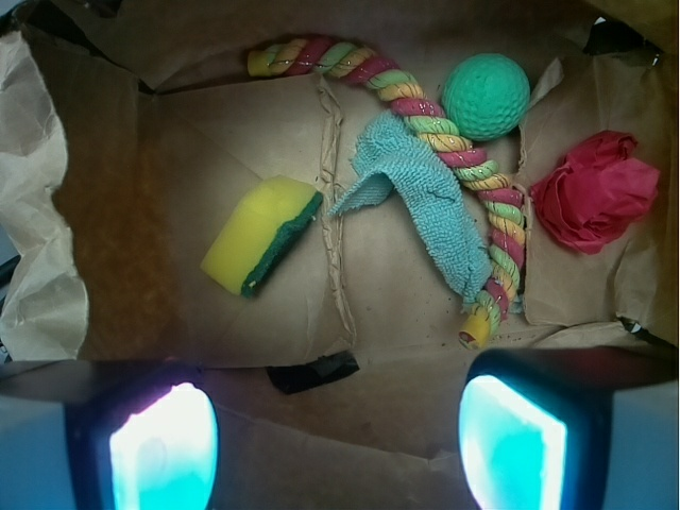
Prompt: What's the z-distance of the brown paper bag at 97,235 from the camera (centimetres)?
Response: 15.3 cm

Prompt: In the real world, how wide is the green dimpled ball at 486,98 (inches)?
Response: 1.5 in

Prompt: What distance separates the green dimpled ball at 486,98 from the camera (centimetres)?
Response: 15.7 cm

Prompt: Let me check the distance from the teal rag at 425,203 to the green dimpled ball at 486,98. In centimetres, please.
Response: 5.5 cm

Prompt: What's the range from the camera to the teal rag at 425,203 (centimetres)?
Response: 17.0 cm

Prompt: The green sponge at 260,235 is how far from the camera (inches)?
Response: 6.3 in

